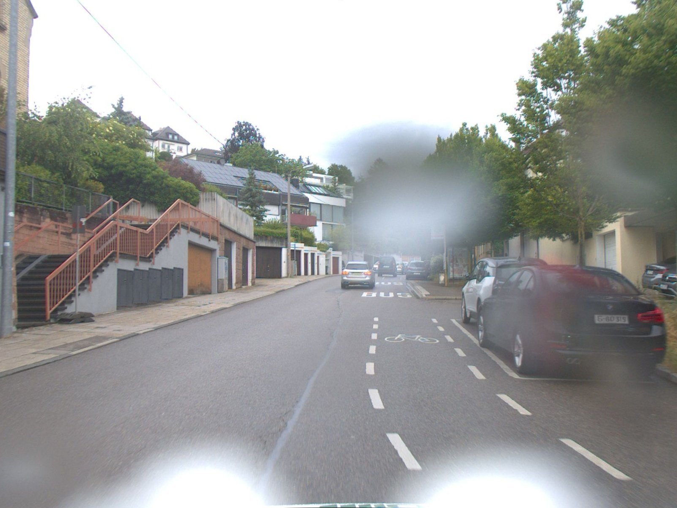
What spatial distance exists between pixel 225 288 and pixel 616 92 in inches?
905

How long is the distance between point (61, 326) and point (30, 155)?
892 cm

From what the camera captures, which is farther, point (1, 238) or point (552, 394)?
point (1, 238)

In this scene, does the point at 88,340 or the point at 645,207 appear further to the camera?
the point at 88,340

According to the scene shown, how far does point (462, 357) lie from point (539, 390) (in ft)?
8.82

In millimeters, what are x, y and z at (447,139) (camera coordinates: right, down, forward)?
(6542, -6544, 40809)

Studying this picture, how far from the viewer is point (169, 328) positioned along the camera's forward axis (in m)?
15.9

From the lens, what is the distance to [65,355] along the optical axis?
11.3 meters

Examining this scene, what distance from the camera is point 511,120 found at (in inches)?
722

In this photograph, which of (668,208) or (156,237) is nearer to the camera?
(668,208)

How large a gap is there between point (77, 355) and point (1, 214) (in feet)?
13.8

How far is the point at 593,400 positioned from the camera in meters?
7.54

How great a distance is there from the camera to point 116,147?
31.9 metres

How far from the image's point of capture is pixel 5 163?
14.0 meters

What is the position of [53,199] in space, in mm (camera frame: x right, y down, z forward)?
(-9150, -1685, 21942)

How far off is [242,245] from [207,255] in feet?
20.3

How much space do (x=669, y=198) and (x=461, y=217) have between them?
20.9m

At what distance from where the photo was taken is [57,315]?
15.9m

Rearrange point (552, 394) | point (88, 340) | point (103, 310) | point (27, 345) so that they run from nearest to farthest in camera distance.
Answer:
point (552, 394), point (27, 345), point (88, 340), point (103, 310)

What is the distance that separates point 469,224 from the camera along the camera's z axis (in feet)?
103

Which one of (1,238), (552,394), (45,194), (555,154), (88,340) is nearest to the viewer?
(552,394)

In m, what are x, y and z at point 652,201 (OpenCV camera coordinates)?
(5.05, -0.81, 10.98)

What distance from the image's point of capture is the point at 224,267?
31447mm
